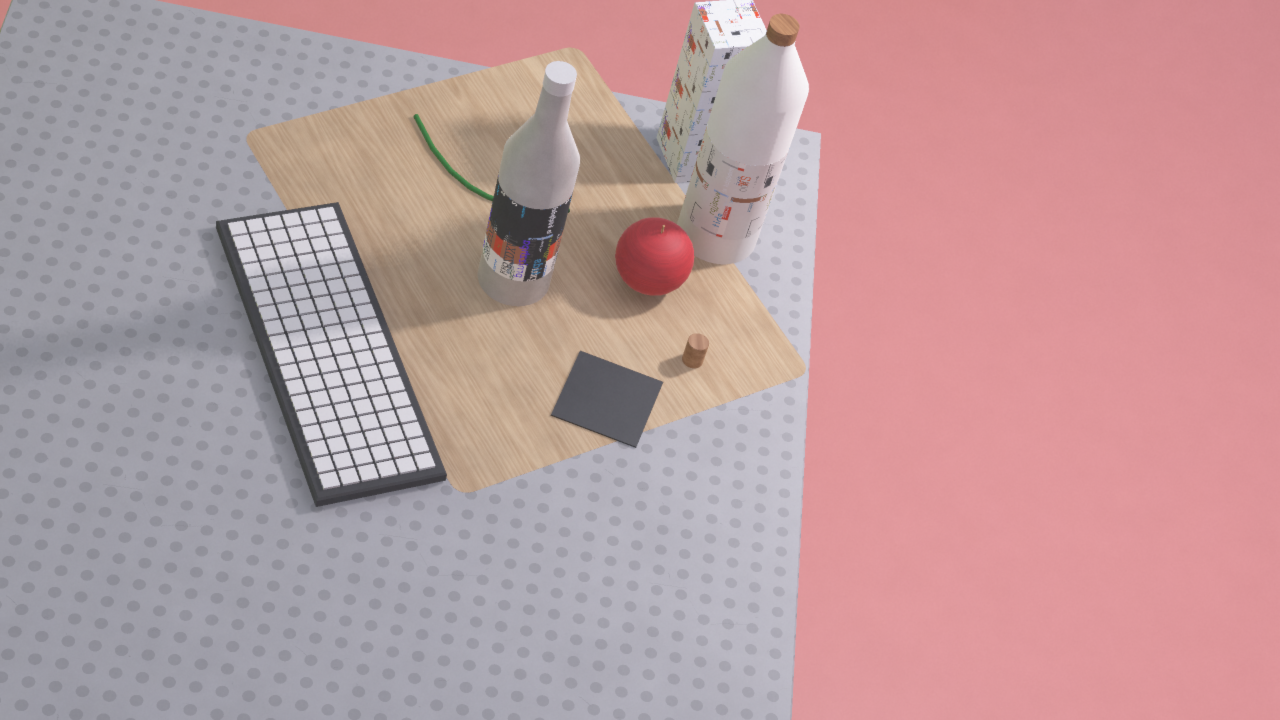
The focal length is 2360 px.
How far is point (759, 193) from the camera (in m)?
2.439
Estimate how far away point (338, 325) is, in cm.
234.5
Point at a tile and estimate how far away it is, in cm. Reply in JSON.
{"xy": [607, 399], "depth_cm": 237.1}
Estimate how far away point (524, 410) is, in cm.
234.5
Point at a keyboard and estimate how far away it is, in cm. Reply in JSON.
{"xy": [329, 354], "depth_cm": 232.0}
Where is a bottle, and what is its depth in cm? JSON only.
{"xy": [532, 197], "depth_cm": 230.0}
